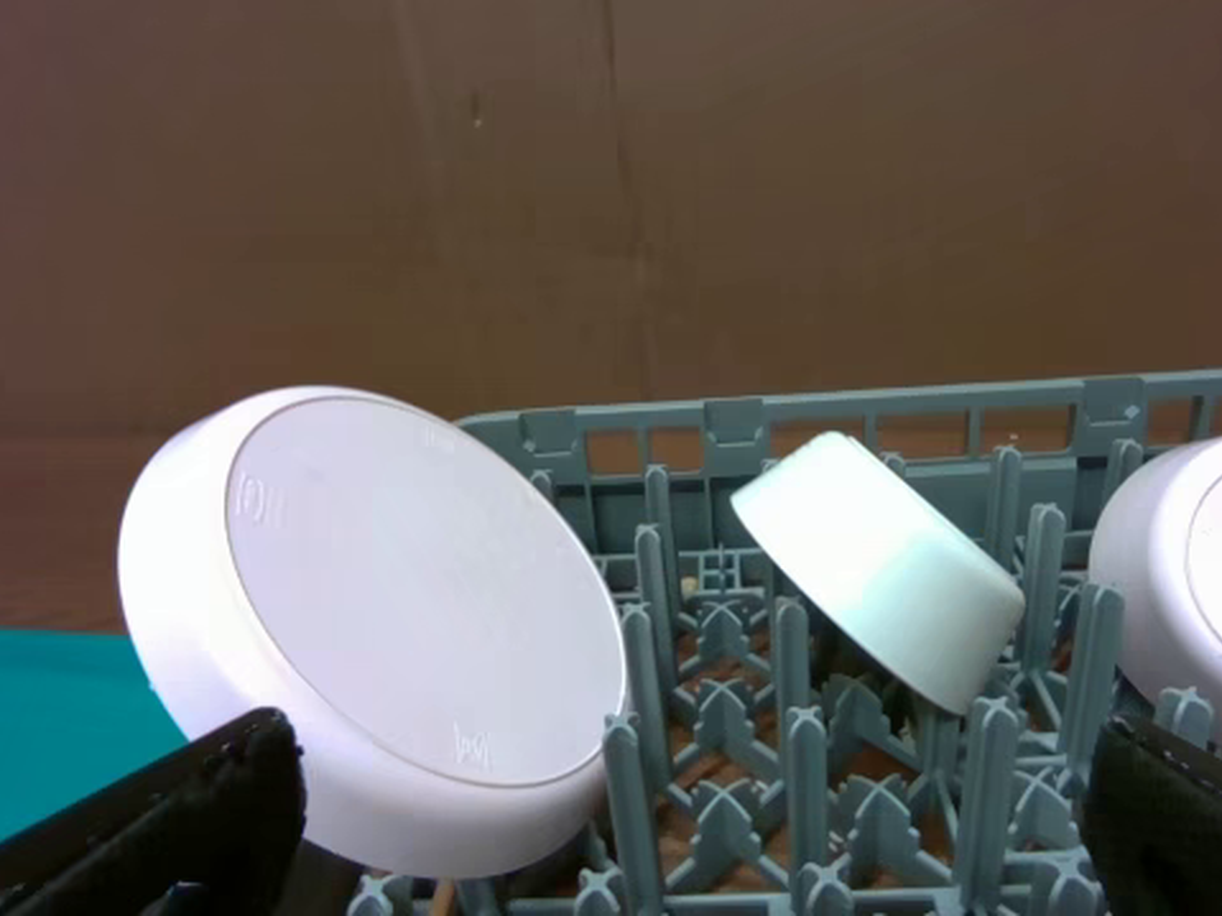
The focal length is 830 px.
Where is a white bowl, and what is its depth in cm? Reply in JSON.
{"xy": [360, 585], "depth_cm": 24.6}
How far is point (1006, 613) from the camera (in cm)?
27.8
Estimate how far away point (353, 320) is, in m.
0.649
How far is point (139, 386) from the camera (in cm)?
71.2
